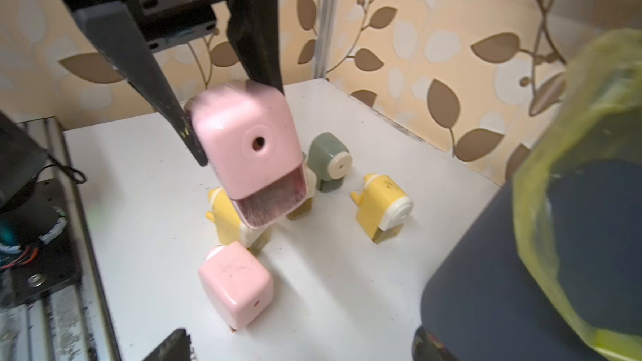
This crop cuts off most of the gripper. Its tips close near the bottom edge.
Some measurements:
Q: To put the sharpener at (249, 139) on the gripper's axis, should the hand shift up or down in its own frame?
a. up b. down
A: a. up
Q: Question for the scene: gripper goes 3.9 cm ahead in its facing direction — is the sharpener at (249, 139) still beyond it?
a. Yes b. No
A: a. Yes
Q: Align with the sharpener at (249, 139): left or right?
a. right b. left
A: b. left
